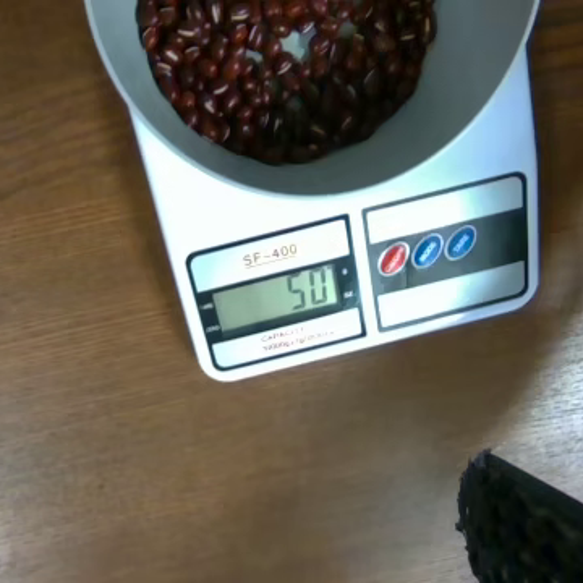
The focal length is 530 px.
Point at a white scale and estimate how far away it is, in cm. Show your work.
Position in the image: (318, 277)
Opposite edges: (168, 254), (536, 186)
Size in the image = sqrt((536 - 168)^2 + (254 - 186)^2) = 374 px
Real size: about 15.3 cm
Depth = focal length * real size / size in the image = 530 * 15.3 / 374 = 21.7 cm
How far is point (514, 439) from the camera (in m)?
0.264
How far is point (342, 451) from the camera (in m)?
0.261
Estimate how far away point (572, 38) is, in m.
0.221
